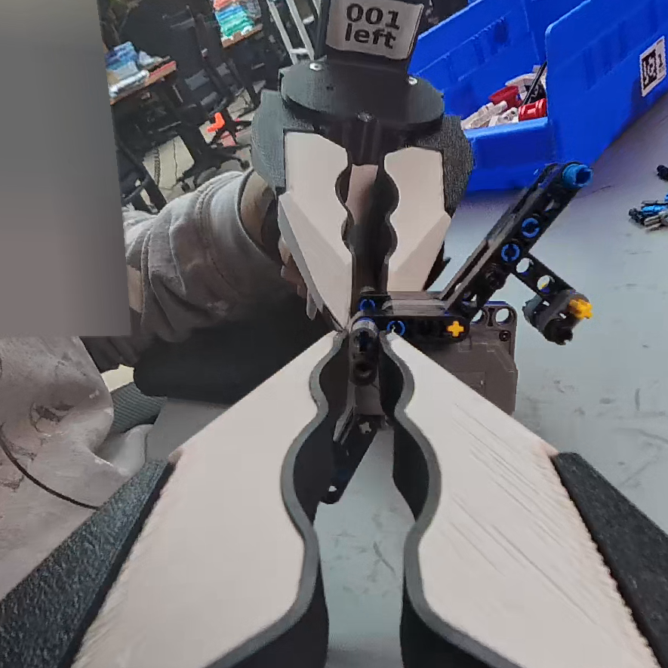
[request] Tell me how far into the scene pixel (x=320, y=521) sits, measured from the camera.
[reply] 25.7 centimeters, roughly.
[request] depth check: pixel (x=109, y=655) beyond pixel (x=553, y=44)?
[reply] nope
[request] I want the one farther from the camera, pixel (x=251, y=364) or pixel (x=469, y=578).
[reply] It's pixel (x=251, y=364).
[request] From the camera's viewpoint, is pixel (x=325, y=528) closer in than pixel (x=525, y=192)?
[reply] nope
